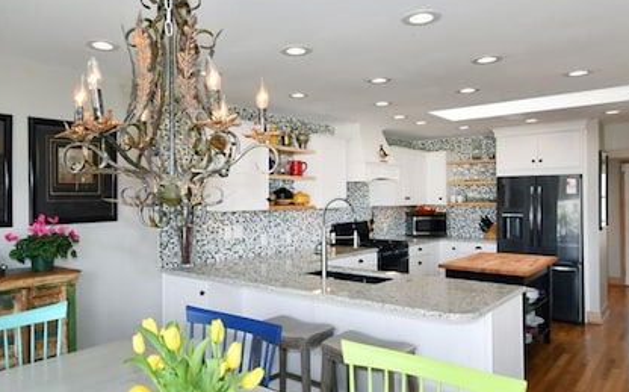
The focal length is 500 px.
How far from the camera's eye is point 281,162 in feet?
15.7

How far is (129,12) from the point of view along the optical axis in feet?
7.43

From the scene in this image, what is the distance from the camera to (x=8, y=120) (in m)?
2.89

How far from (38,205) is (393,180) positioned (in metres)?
4.33

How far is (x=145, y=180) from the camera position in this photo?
1.48 meters

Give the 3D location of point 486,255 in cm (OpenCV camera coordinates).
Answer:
(178, 62, 534)

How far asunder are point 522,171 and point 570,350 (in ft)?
7.25

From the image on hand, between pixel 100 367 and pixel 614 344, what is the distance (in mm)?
4906

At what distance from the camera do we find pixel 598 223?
19.2ft

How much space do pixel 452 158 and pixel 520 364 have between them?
14.8 feet

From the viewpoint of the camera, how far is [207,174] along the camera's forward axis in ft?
4.77

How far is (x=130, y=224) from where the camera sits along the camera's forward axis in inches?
139

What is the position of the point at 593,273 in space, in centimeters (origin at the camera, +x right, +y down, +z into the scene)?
(310, 87, 579)

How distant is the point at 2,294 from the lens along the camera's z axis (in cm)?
253

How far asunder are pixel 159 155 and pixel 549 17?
2033 millimetres

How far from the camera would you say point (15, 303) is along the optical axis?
258cm

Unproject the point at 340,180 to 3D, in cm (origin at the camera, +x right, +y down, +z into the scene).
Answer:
(27, -16, 534)

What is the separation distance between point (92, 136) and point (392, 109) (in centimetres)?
377

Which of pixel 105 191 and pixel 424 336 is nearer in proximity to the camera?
pixel 424 336

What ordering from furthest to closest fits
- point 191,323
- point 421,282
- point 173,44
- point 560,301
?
point 560,301 > point 421,282 > point 191,323 > point 173,44

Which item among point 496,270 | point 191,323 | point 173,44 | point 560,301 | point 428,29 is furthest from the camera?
point 560,301

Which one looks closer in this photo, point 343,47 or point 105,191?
point 343,47

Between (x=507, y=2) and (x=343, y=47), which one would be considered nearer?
(x=507, y=2)
